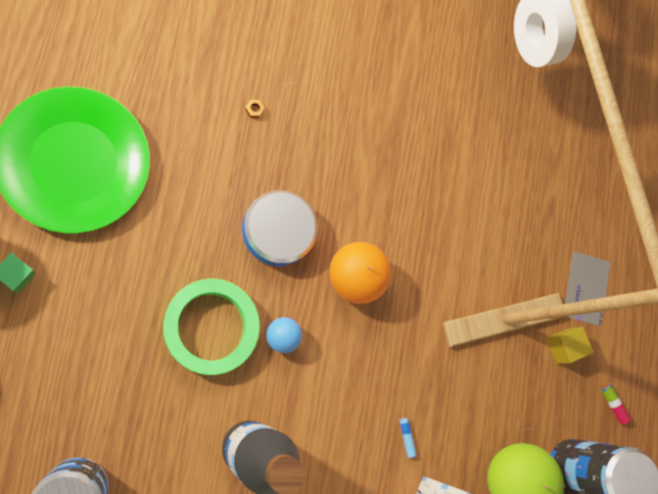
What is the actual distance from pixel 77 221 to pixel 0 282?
0.11 m

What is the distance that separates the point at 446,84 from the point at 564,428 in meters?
0.46

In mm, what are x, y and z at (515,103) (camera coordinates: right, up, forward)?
(246, 189, 966)

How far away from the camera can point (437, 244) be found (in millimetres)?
905

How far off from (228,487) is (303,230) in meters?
0.30

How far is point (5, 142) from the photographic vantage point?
0.78 metres

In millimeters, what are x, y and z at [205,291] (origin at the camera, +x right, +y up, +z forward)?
(-138, -50, 801)

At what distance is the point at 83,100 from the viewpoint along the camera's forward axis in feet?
2.67

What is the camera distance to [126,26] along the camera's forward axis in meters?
0.85

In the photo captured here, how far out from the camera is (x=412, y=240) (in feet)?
2.94

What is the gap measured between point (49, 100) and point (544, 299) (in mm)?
638

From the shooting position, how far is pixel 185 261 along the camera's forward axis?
825 millimetres

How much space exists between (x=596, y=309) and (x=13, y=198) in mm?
617

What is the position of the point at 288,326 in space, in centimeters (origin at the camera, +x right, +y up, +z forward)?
(-4.5, -8.9, 80.3)

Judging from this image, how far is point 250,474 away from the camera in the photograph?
0.65 m

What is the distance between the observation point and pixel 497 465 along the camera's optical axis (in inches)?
32.58

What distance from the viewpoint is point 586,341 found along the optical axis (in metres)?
0.89
